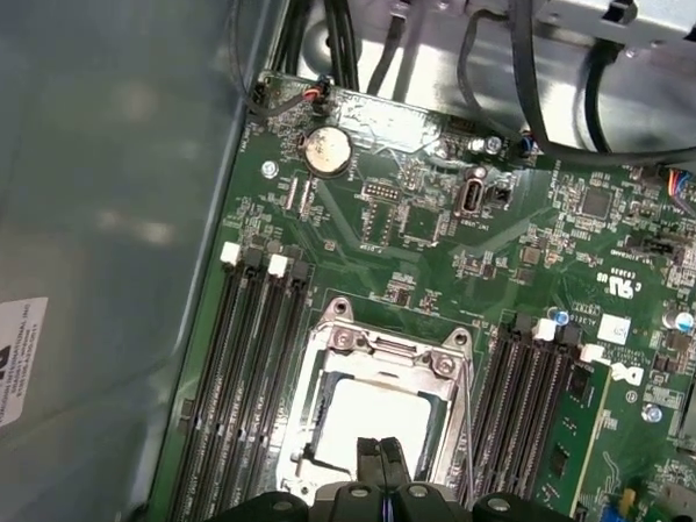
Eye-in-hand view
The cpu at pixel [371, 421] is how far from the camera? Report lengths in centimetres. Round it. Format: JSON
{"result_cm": 20}

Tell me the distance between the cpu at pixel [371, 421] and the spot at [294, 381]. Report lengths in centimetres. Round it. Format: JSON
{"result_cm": 4}

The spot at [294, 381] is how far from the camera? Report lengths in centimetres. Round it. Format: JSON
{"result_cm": 21}

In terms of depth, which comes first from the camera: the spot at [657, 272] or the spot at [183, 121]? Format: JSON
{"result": "spot at [183, 121]"}

